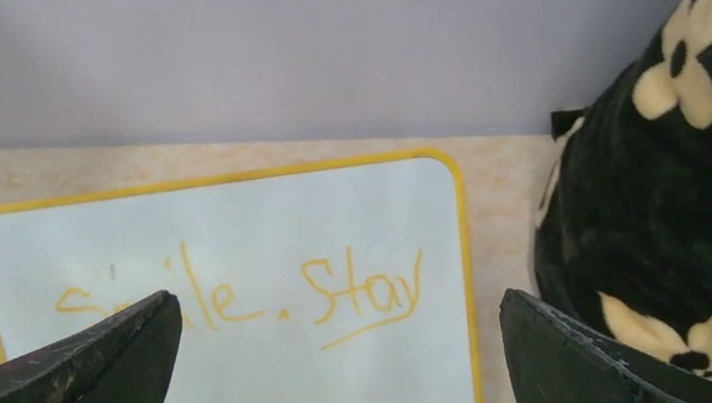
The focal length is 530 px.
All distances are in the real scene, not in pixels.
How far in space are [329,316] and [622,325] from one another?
25.5 centimetres

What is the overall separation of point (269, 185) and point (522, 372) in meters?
0.25

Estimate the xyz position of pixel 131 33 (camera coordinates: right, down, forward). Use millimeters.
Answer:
(-279, -207, 667)

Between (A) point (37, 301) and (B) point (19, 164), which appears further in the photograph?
(B) point (19, 164)

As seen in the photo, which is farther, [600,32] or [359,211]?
[600,32]

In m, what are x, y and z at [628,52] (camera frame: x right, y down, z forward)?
(0.313, -0.170, 0.616)

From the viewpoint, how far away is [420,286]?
0.36 metres

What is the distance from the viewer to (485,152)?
2.265 feet

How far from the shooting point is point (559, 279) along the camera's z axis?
0.50 m

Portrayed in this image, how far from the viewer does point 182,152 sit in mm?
768

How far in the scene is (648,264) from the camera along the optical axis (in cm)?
41.0

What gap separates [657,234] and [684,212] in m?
0.03

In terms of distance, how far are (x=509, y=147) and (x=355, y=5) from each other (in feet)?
0.86

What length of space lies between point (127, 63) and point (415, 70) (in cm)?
37.4

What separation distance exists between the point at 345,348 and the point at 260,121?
451 millimetres

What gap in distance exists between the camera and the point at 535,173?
0.65 meters

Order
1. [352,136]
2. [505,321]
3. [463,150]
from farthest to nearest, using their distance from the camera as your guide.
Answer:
[352,136] > [463,150] > [505,321]

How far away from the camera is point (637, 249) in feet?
1.36

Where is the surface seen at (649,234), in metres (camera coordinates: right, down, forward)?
(0.225, 0.026, 0.404)

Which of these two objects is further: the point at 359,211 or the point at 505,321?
the point at 359,211

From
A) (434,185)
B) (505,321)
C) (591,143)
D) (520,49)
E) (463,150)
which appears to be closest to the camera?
(505,321)

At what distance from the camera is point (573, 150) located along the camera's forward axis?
527 mm

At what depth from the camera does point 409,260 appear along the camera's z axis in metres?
0.36
